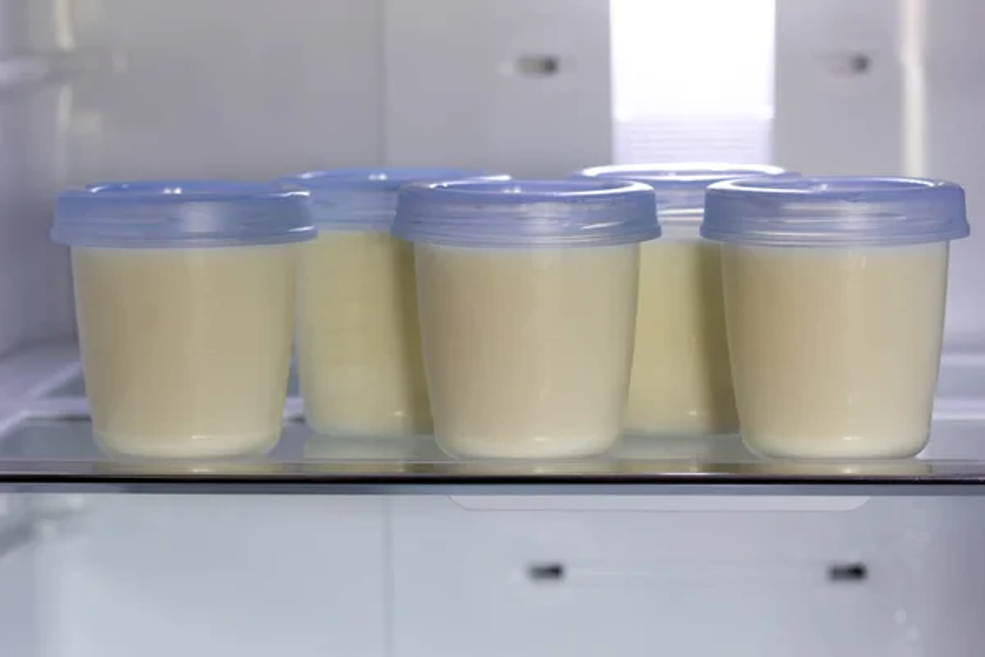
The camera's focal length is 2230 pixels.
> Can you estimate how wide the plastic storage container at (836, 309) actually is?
My estimate is 8.6cm.
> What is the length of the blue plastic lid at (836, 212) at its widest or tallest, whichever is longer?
around 8.0cm
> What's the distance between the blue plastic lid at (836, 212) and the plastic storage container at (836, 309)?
My estimate is 3.0cm.
